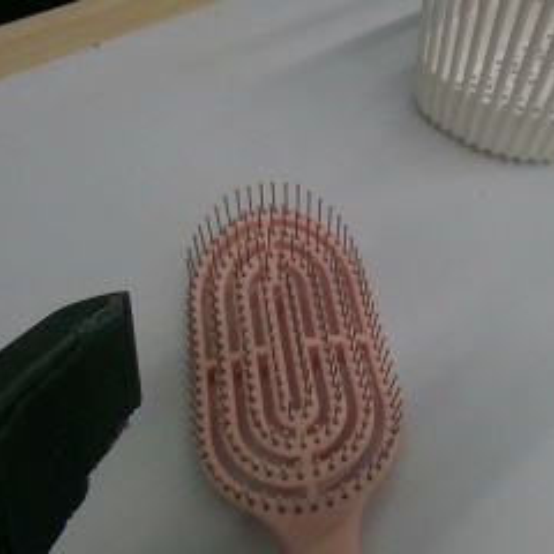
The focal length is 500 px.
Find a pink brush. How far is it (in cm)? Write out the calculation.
Position in the image: (289, 379)
Opposite edges: (190, 372), (391, 365)
Apparent size = √((391 − 190)² + (372 − 365)²) = 201 px
True size ≈ 7.5 cm
Distance from the camera = focal length × true size / apparent size = 500 × 7.5 / 201 = 18.7 cm
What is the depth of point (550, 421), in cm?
18.7
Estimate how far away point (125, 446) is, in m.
0.177
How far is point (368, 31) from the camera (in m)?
0.320
